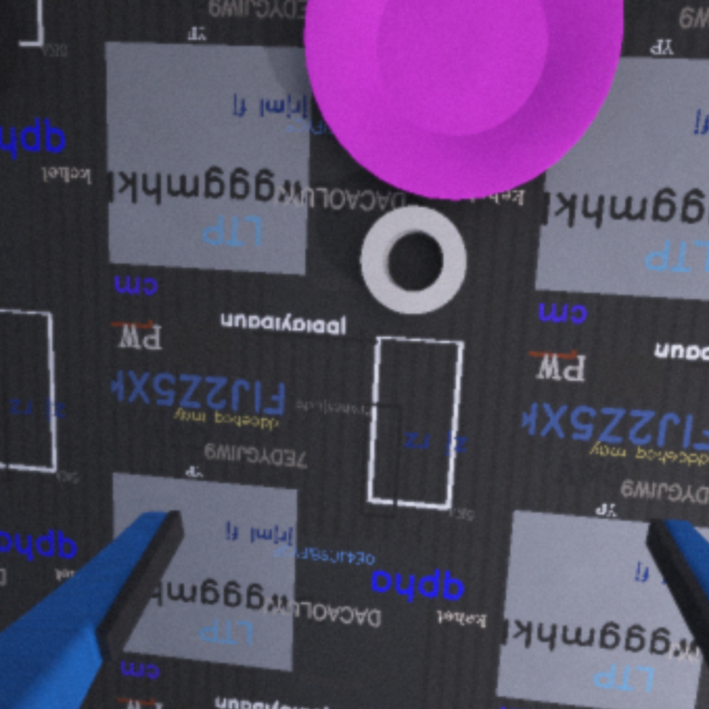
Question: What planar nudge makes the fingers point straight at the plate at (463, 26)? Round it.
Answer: Shift 2 cm to the right and 11 cm up.

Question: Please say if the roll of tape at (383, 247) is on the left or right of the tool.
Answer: Hmm, left.

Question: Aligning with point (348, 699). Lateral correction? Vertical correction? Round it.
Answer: Correction is 4 cm to the left and 26 cm down.

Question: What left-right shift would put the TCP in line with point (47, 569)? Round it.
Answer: 23 cm to the left to line up with point (47, 569).

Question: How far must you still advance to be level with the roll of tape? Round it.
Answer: Still 24 cm.

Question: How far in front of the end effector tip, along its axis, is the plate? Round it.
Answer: Approx. 28 cm.

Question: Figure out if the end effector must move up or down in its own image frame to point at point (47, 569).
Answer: Should be down.

